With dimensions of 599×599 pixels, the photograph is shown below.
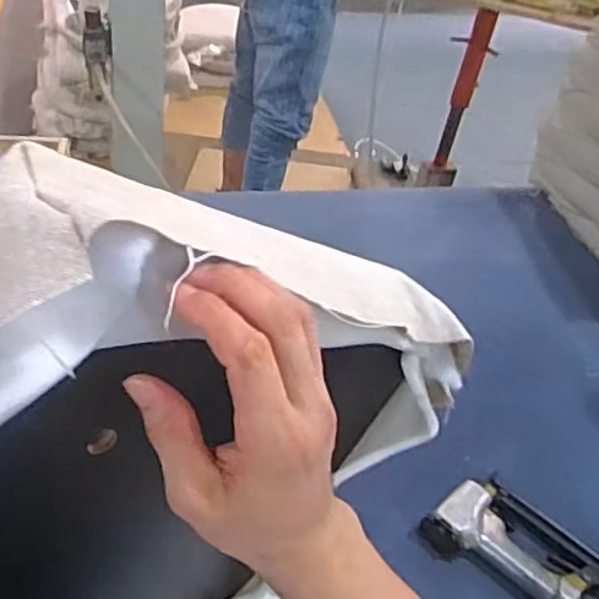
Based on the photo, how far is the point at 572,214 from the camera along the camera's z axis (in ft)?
4.498

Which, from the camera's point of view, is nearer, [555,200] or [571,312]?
[571,312]

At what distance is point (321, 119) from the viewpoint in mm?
2833

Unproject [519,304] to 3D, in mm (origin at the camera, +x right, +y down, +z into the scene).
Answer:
(358, 9, 1208)

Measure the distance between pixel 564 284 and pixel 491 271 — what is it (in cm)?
11.9

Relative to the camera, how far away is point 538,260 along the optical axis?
51.69 inches

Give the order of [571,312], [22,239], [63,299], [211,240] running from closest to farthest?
[22,239]
[63,299]
[211,240]
[571,312]

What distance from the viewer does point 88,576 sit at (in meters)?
0.675

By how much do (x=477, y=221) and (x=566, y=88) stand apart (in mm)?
280

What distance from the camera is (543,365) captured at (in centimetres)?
112.9

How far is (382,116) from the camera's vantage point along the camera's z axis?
2.516 meters

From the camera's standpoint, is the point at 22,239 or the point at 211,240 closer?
the point at 22,239

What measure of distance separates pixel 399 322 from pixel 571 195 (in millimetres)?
964

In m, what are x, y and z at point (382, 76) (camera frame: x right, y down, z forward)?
(0.282, -0.776, 2.509)

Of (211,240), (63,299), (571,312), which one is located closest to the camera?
(63,299)

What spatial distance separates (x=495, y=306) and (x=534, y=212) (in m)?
0.303

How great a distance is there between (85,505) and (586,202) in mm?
1041

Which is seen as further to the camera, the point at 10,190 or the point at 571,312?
the point at 571,312

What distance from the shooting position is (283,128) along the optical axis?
1667 millimetres

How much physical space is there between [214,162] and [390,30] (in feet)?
2.511

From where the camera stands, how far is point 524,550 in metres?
0.862

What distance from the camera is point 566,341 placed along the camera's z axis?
3.765ft

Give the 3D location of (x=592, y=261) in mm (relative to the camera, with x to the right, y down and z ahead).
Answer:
(507, -66, 1304)
